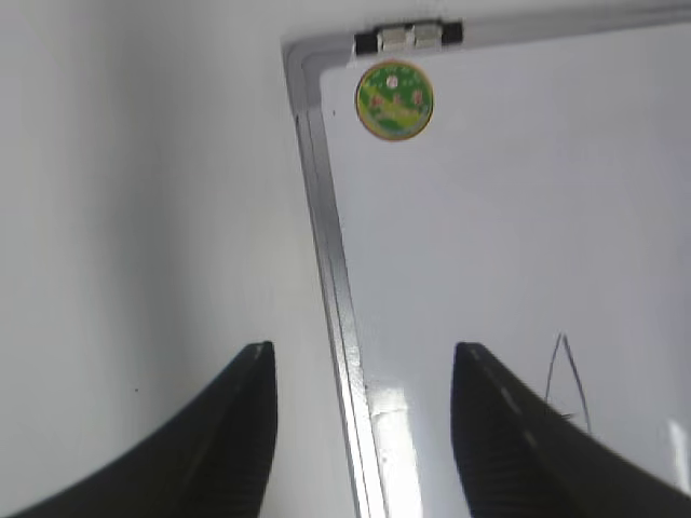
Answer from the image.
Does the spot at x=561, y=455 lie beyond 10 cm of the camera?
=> No.
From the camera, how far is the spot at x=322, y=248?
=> 14.3 in.
